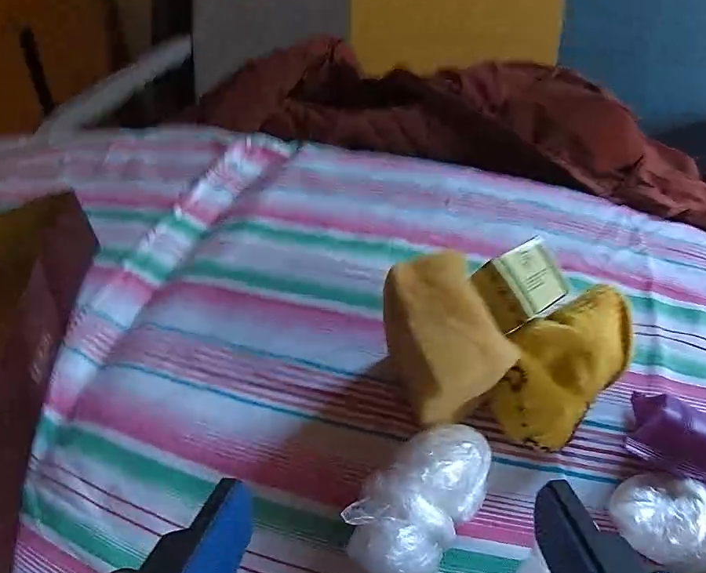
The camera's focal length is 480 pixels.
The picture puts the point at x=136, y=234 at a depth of 35.1 centimetres.
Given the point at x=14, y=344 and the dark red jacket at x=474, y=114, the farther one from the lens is the dark red jacket at x=474, y=114.
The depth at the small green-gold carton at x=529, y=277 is 19.5 centimetres.
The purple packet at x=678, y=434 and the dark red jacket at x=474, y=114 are 36.4 centimetres apart.
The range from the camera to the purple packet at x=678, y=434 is 16.9 centimetres.
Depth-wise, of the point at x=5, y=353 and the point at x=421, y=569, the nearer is the point at x=421, y=569.
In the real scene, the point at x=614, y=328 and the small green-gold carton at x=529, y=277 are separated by 4.8 centimetres, point to point.
